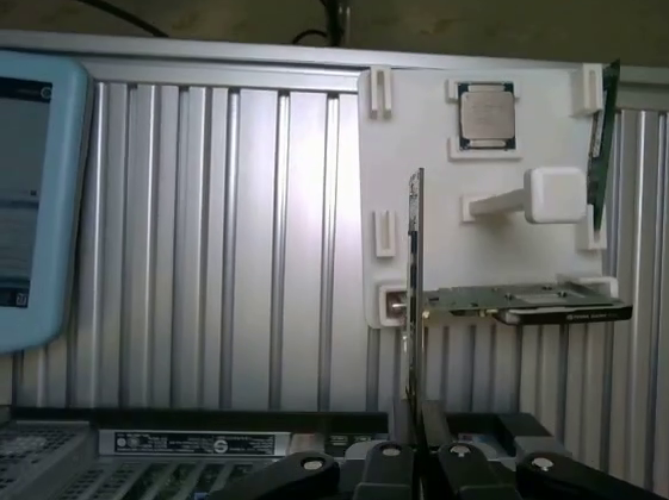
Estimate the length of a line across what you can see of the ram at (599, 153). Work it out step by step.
Real span ≈ 11.4 cm
Edge pixels: (592, 208), (612, 62)
Span in pixels = √((612 - 592)² + (208 - 62)²) = 147 px
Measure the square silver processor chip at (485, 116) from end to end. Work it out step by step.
Real span ≈ 5.3 cm
Edge pixels: (485, 83), (485, 150)
Span in pixels = 150 - 83 = 67 px
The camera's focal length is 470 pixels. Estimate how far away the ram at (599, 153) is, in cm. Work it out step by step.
Distance from the camera = focal length · real span / span in pixels = 470 · 11.4 / 147 = 36.4 cm
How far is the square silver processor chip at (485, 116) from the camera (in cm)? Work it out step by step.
Distance from the camera = focal length · real span / span in pixels = 470 · 5.3 / 67 = 37.2 cm
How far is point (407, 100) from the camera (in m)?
0.375
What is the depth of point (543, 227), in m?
0.379
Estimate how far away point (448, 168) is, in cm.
37.4
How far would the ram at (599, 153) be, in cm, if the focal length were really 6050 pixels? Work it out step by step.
Distance from the camera = focal length · real span / span in pixels = 6050 · 11.4 / 147 = 469.2 cm
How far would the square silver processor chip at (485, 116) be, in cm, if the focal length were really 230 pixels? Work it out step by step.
Distance from the camera = focal length · real span / span in pixels = 230 · 5.3 / 67 = 18.2 cm
